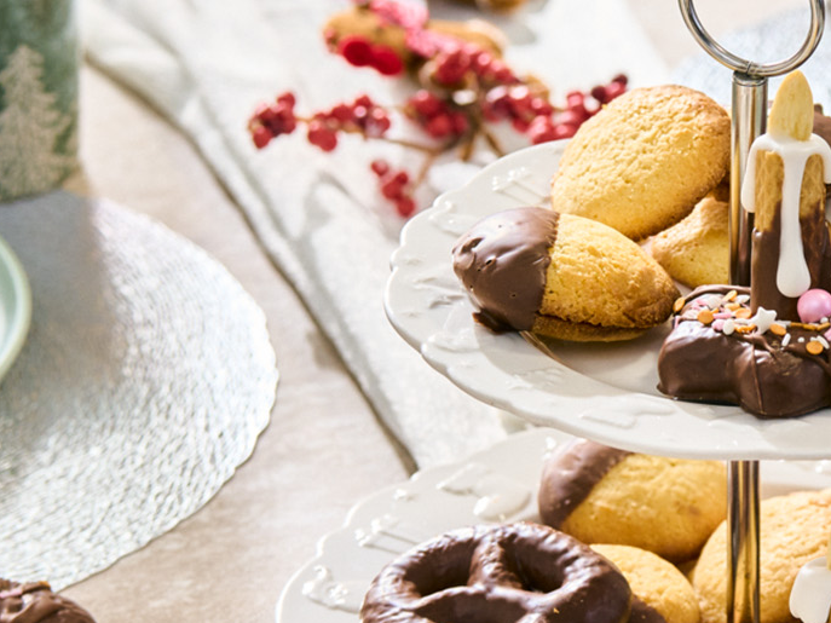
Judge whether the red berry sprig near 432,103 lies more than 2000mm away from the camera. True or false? False.
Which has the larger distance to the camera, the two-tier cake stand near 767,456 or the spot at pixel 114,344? spot at pixel 114,344
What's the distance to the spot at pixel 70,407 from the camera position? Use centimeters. 97.6
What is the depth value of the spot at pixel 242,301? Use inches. 40.9
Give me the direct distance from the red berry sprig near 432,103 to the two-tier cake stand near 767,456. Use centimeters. 37.8
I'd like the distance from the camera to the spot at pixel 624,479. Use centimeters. 88.2
